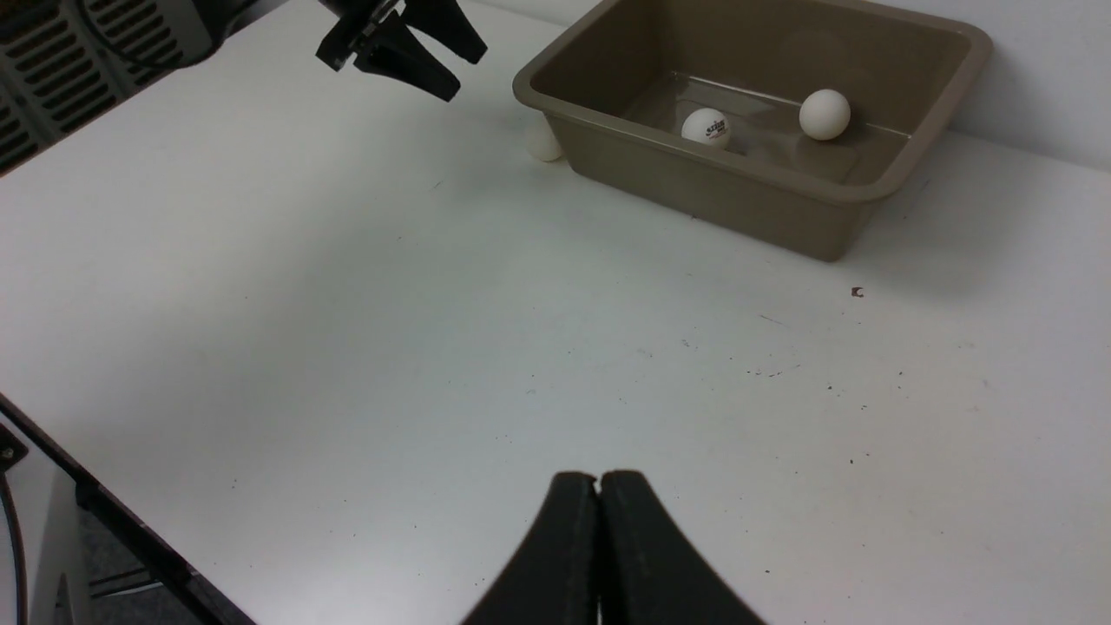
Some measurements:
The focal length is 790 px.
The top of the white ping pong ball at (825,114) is 40 millimetres above the table.
